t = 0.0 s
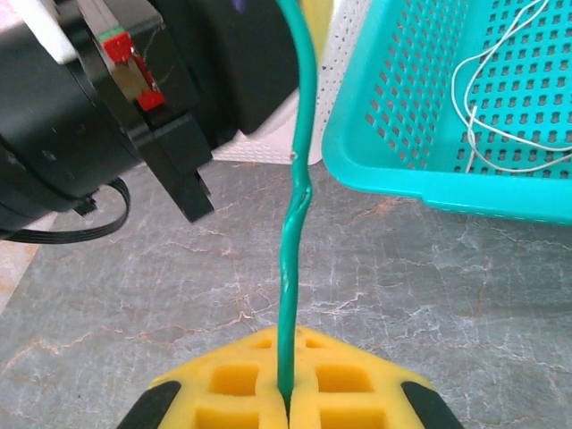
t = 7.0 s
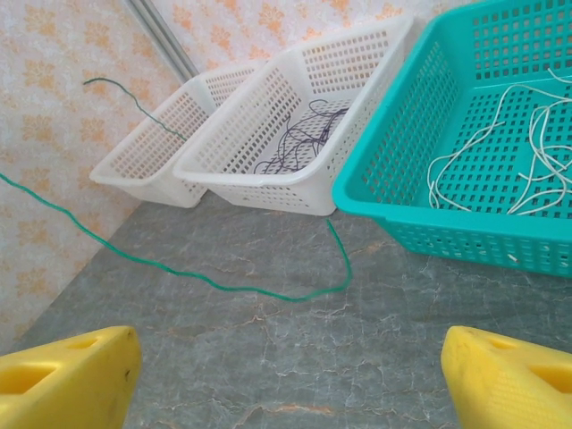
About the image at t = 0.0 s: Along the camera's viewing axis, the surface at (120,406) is 12.9 in out.
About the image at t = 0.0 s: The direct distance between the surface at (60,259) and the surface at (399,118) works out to 19.8 in.
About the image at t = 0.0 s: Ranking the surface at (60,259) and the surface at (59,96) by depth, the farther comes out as the surface at (60,259).
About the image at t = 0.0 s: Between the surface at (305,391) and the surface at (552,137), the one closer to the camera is the surface at (305,391).
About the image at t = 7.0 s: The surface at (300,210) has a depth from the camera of 17.6 in.
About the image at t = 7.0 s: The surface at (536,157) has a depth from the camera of 13.9 in.
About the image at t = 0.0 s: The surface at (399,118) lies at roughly 9.2 in from the camera.
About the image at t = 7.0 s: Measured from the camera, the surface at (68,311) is 22.7 in away.
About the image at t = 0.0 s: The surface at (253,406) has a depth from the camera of 2.3 in.
